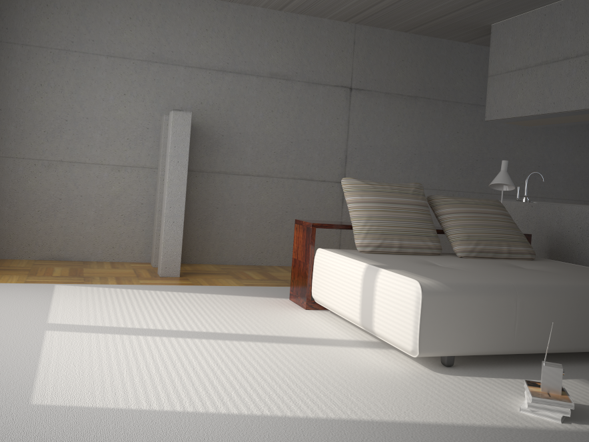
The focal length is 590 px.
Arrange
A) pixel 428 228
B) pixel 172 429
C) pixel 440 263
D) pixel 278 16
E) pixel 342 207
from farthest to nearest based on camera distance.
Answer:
pixel 342 207 > pixel 278 16 > pixel 428 228 > pixel 440 263 > pixel 172 429

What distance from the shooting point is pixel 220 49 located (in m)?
6.88

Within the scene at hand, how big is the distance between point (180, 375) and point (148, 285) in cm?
250

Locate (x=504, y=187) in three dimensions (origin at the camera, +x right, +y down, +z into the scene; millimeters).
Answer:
(2075, -339, 5864)

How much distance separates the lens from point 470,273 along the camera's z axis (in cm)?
397

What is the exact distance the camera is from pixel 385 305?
3.75m

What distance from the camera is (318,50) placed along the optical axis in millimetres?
7305

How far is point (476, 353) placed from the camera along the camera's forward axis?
142 inches

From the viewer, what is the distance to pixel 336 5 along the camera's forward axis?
22.1 ft

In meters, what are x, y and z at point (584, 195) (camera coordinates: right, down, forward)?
(4.35, -0.40, 8.96)

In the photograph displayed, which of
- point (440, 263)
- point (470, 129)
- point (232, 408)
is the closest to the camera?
point (232, 408)

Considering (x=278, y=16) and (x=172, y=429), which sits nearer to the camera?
(x=172, y=429)

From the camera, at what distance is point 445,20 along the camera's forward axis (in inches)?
277

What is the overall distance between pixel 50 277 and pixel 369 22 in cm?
481

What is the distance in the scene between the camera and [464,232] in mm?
5006

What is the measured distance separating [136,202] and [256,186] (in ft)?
4.75

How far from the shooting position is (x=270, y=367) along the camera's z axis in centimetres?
334

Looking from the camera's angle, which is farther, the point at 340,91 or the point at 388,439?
the point at 340,91

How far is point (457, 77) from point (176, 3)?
12.8ft

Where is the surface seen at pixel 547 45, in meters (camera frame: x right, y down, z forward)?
(2.71, -1.88, 6.25)

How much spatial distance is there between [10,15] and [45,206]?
2071mm

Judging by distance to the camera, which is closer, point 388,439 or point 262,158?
point 388,439

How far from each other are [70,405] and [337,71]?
18.8 feet
